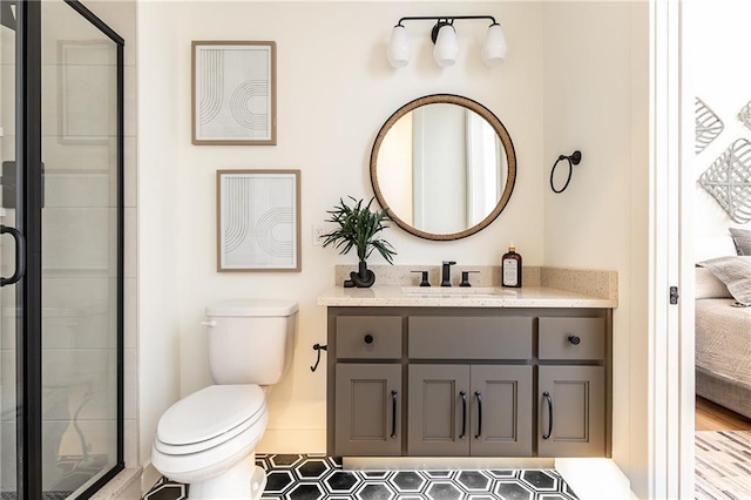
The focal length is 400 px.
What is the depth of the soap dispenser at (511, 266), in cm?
194.8
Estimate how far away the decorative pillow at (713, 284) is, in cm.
260.0
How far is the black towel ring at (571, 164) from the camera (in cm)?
174.2
